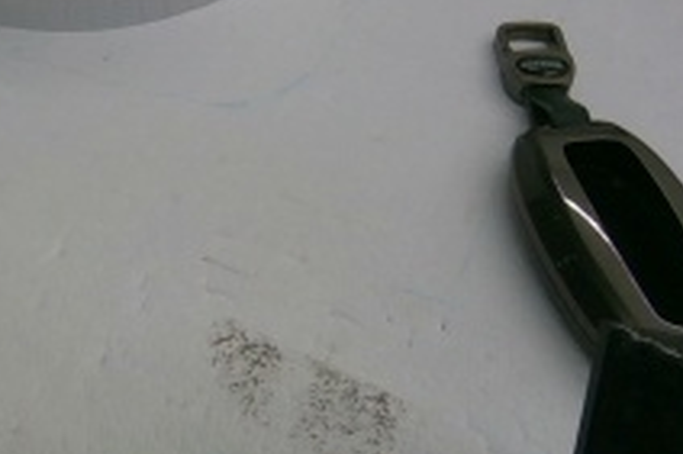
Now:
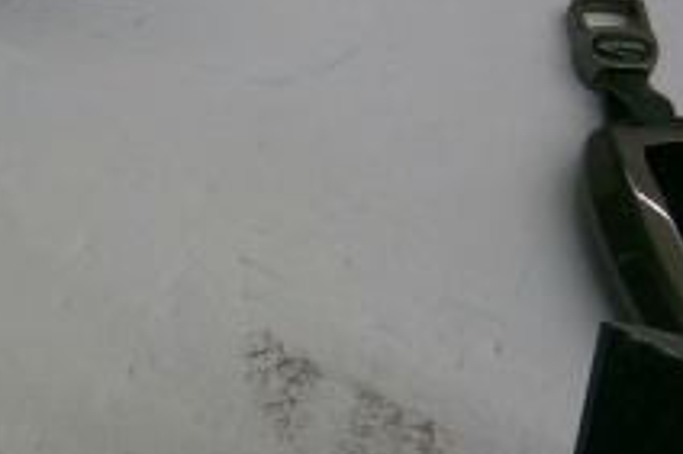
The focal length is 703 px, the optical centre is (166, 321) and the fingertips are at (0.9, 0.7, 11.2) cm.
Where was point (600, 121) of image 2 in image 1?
[526, 127]
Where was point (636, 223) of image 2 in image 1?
[566, 226]
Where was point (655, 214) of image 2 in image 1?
[579, 214]
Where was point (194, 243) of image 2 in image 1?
[161, 246]
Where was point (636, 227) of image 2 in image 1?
[567, 229]
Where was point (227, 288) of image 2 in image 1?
[192, 284]
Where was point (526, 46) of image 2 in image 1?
[459, 69]
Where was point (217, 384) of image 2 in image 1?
[185, 369]
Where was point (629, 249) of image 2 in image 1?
[567, 252]
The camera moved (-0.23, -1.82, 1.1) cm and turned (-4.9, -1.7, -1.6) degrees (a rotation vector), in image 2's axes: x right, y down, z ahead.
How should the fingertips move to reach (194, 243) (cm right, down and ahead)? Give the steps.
In image 1: (161, 246)
Lens distortion: small
Without the rotation = (161, 246) rotated by (4.9, 1.7, 1.6) degrees = (185, 185)
Shift in y = 185 - 243 = -58 px
Pixels from centre = 185 - 321 = -136 px
Depth = (focal length * move down - pixels from centre * move ahead) / shift = (703 * (-1.82) - (-136) * 1.1) / (-58) = (-1279.46 - (-149.6)) / (-58) = -1129.86 / (-58) = 19.5 cm
Right of the camera = (x - centre x) * depth / focal length = (194 - 166) * 19.5 / 703 = 0.8 cm
Down from the camera = (y - centre y) * depth / focal length = (243 - 321) * 19.5 / 703 = -2.2 cm
Offset = (right, down, depth) - fingertips = (0.8, -2.2, 19.5) - (0.9, 0.7, 11.2) = (-0.1, -2.9, 8.3) cm
Between the fingers? no
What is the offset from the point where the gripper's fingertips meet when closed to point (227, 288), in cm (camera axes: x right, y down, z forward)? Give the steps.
In image 1: (192, 284)
Lens distortion: small
Without the rotation = (192, 284) rotated by (4.9, 1.7, 1.6) degrees = (215, 224)
Shift in y = 224 - 288 = -64 px
Pixels from centre = 224 - 321 = -97 px
Depth = (focal length * move down - pixels from centre * move ahead) / shift = (703 * (-1.82) - (-97) * 1.1) / (-64) = (-1279.46 - (-106.7)) / (-64) = -1172.76 / (-64) = 18.3 cm
Right of the camera = (x - centre x) * depth / focal length = (227 - 166) * 18.3 / 703 = 1.6 cm
Down from the camera = (y - centre y) * depth / focal length = (288 - 321) * 18.3 / 703 = -0.9 cm
Offset = (right, down, depth) - fingertips = (1.6, -0.9, 18.3) - (0.9, 0.7, 11.2) = (0.7, -1.6, 7.1) cm
Between the fingers? no
